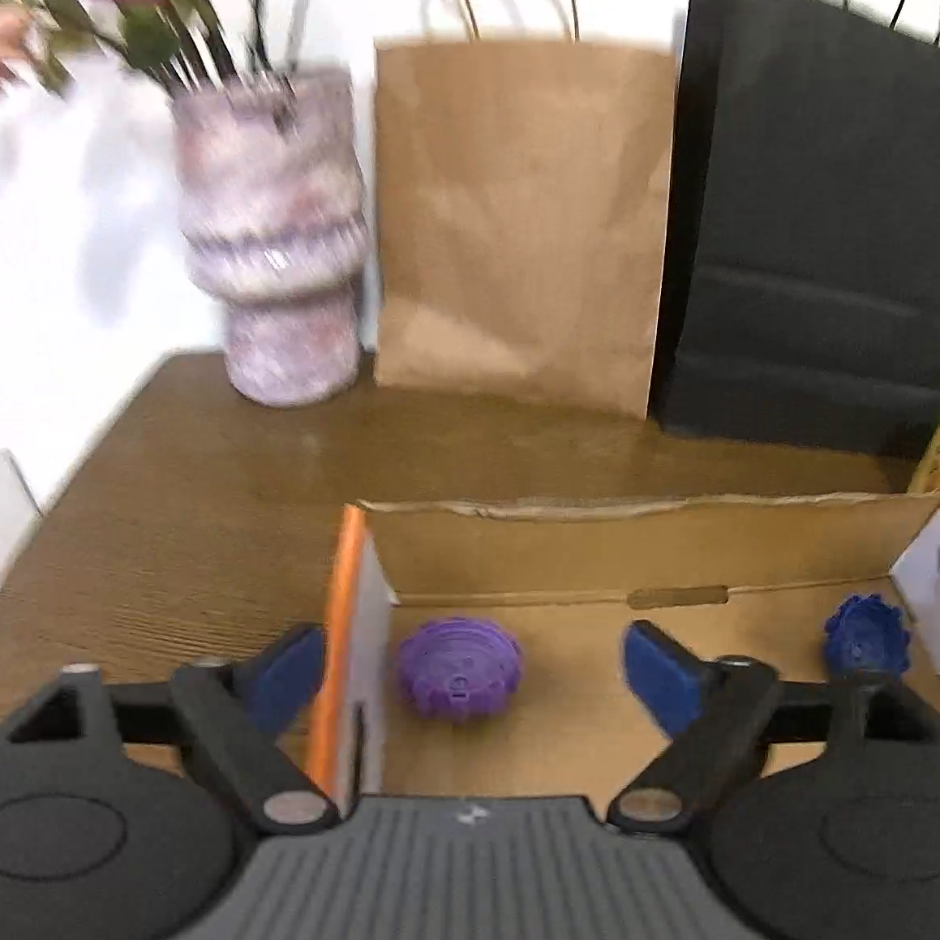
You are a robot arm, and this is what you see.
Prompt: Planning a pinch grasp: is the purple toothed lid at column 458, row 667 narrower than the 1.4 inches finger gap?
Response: No

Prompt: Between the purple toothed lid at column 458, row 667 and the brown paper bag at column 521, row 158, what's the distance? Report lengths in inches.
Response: 12

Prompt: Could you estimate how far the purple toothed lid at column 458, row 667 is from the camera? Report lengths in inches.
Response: 10

